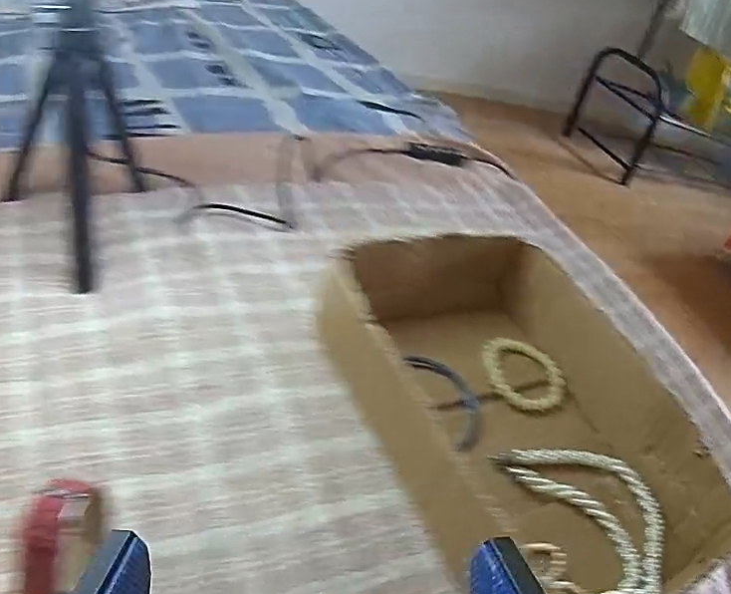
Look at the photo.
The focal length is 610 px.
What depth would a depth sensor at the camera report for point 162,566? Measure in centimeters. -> Approximately 25.1 centimetres.
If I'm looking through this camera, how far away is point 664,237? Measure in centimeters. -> Approximately 162.1 centimetres.
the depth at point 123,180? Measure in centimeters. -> Approximately 49.1 centimetres.
